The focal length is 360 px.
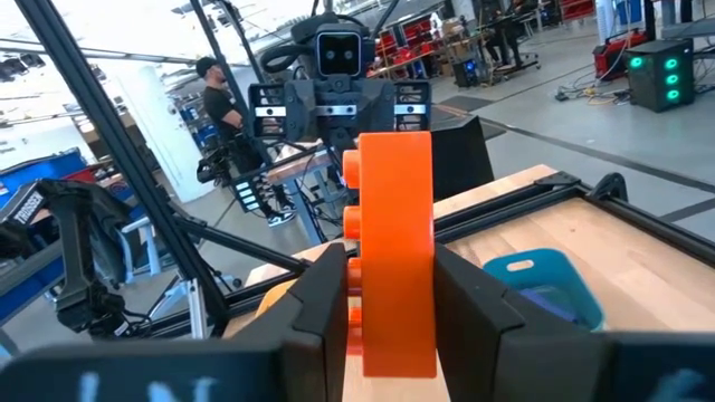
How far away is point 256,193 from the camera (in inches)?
78.13

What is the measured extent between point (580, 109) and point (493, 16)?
93.84 inches

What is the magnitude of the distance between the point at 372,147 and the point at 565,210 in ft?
2.141

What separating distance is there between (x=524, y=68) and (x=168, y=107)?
5.411 metres

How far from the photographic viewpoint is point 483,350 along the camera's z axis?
0.068 meters

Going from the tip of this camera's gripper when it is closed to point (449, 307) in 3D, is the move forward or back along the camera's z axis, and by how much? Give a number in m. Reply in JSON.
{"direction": "back", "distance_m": 0.026}

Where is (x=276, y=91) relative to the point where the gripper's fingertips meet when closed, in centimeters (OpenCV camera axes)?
(-9.4, -13.0, 26.6)

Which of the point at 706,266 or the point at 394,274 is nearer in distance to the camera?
the point at 394,274

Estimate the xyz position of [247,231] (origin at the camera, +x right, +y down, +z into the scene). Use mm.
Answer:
(-1049, 318, 3469)

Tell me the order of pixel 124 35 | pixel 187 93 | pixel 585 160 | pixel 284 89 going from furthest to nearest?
pixel 187 93 > pixel 124 35 > pixel 585 160 > pixel 284 89

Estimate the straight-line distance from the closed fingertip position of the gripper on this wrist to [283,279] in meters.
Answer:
0.662

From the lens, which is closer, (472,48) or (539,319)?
(539,319)

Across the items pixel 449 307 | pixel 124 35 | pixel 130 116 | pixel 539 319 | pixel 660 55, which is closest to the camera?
pixel 539 319

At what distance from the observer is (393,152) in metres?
0.096

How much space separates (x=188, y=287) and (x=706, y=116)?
11.487 feet

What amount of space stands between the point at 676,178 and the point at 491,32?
395.8cm

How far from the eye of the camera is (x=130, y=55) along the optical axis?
4142mm

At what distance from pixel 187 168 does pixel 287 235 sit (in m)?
2.762

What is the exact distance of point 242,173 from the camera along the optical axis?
201.0 cm

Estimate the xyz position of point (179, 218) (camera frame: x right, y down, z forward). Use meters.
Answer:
(-0.318, 0.036, 0.646)

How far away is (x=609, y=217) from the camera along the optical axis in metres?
0.576

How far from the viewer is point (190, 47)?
4.456 metres

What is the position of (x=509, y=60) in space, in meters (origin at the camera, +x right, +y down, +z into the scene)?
(2.351, -2.113, 5.520)

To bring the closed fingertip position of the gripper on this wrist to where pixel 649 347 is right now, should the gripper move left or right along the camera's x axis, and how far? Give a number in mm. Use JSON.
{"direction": "right", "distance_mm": 18}

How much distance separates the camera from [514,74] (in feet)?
18.719

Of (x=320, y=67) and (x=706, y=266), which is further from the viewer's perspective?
(x=706, y=266)

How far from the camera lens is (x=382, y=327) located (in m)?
0.094
